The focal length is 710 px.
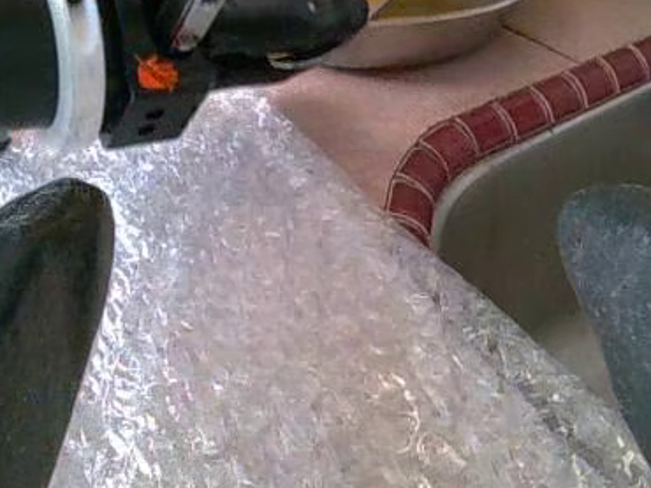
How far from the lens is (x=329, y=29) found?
22.7 cm

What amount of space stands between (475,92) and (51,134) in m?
0.172

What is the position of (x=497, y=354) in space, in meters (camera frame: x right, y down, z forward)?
(0.037, 0.024, 0.158)

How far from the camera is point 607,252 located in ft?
0.293

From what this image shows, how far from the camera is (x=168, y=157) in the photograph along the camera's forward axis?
237 millimetres

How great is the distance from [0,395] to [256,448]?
9.0cm

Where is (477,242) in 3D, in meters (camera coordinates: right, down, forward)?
(0.061, -0.001, 0.289)

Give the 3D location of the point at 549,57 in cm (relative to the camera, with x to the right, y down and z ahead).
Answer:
(9.8, -8.2, 30.7)

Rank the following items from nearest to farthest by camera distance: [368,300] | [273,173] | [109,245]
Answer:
[109,245] < [368,300] < [273,173]

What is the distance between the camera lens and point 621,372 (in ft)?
0.291

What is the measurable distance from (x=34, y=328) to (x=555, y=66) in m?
0.278

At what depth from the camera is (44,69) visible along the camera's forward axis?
17.9 cm

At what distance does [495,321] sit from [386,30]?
0.153m

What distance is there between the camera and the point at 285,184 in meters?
0.217

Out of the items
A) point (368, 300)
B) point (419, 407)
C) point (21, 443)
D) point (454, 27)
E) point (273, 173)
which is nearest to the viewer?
point (21, 443)

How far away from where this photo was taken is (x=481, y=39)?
307 millimetres

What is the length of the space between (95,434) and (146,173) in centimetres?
9.9

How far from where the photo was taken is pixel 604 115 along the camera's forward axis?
299 mm

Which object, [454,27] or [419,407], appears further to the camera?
[454,27]

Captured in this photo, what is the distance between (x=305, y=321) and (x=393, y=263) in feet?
0.094

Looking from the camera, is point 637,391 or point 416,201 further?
point 416,201

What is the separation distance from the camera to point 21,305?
6.7 centimetres

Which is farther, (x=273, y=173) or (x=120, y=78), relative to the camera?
(x=273, y=173)
